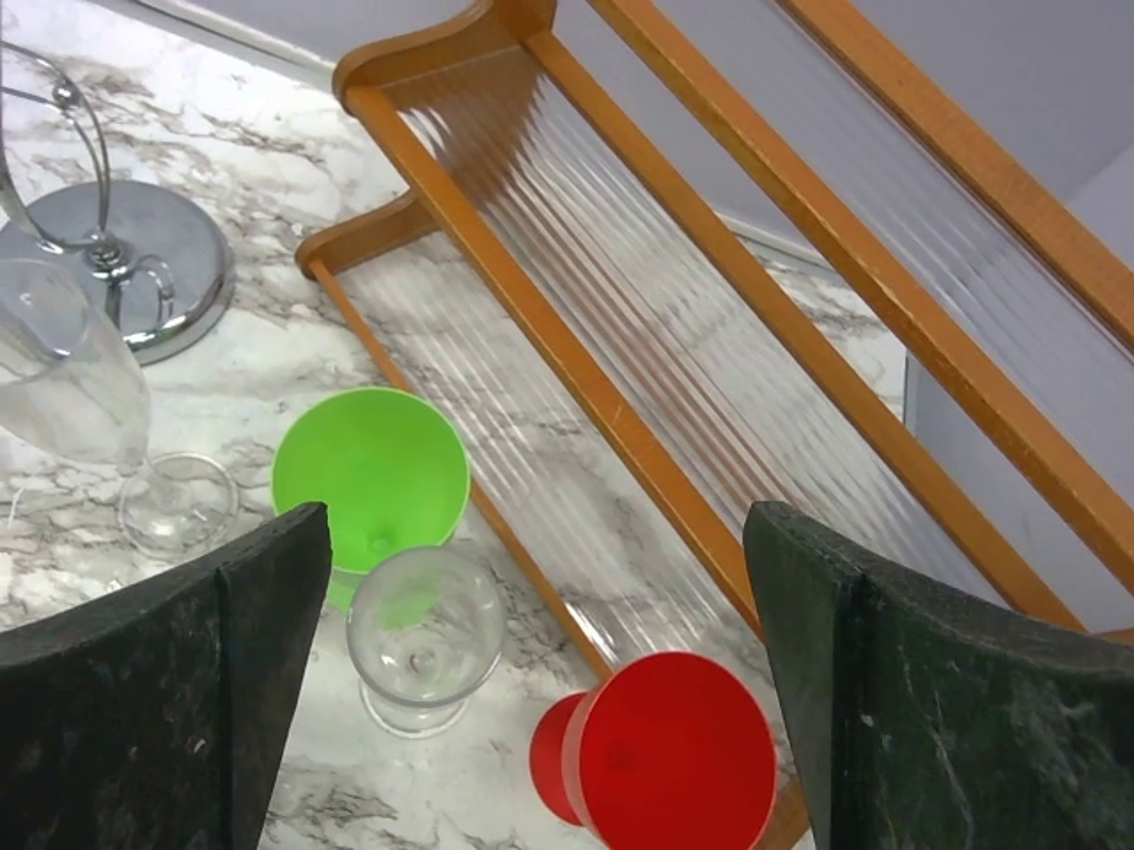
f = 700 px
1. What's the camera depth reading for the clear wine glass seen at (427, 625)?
approx. 9.5 inches
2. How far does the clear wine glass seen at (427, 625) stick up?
approx. 8.3 inches
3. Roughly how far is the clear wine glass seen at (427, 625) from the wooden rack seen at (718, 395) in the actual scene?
approx. 14.2 inches
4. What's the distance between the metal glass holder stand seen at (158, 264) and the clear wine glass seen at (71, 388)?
approx. 10.2 inches
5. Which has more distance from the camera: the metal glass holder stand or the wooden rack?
the wooden rack
